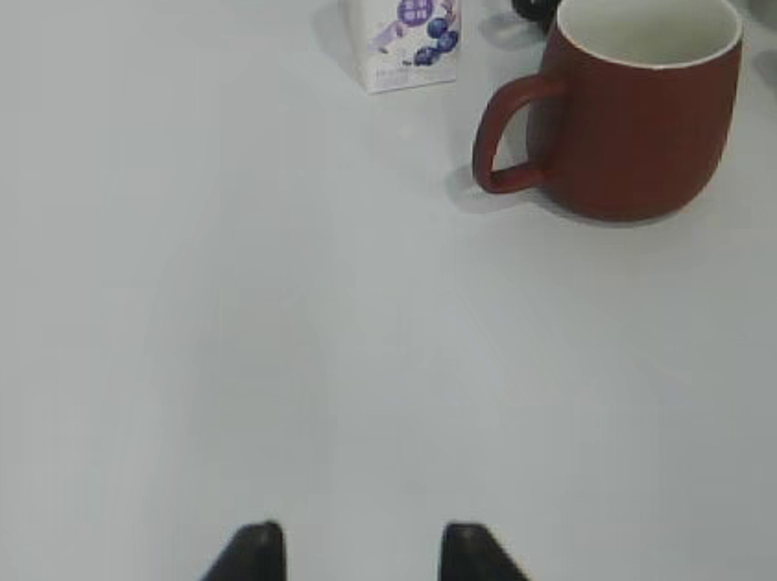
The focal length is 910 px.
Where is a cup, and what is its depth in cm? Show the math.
Pixel: (630, 94)
Edges: (537, 74), (730, 121)
Size in pixels = √((730 − 537)² + (121 − 74)²) = 199 px
Actual size ≈ 8.7 cm
Depth = focal length × actual size / size in pixels = 910 × 8.7 / 199 = 39.8 cm
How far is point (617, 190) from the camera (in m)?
0.407
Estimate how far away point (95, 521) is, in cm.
33.2
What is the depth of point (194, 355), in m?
0.384
